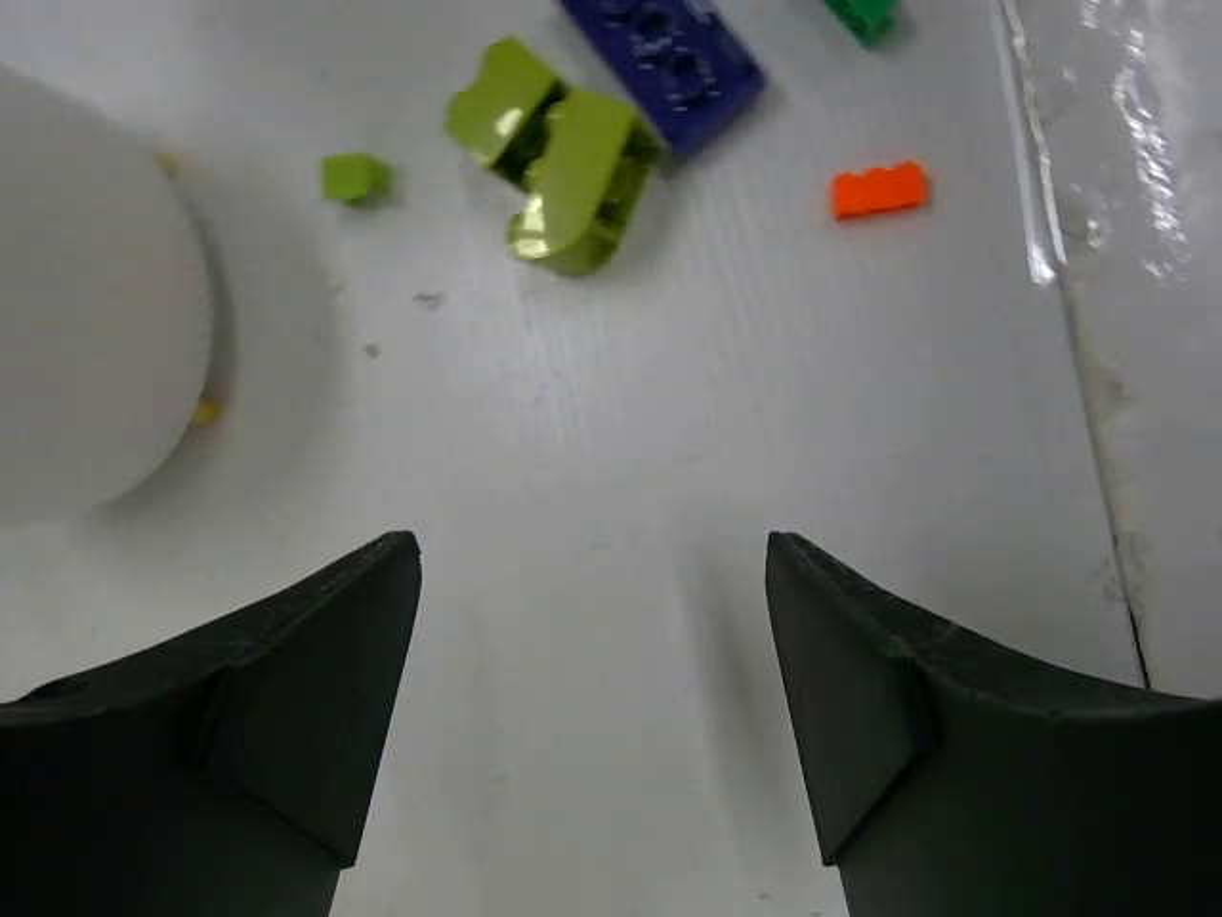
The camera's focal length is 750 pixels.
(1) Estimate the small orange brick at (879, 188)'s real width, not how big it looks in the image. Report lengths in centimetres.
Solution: The small orange brick at (879, 188) is approximately 1.3cm in width.
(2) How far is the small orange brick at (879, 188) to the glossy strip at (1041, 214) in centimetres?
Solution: Taking depth into account, the small orange brick at (879, 188) and the glossy strip at (1041, 214) are 4.2cm apart.
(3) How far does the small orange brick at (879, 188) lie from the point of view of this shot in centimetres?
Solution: In this image, the depth of the small orange brick at (879, 188) is roughly 20.1cm.
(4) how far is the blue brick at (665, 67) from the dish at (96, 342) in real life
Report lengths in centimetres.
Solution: Straight-line distance, the dish at (96, 342) to the blue brick at (665, 67): 17.4cm.
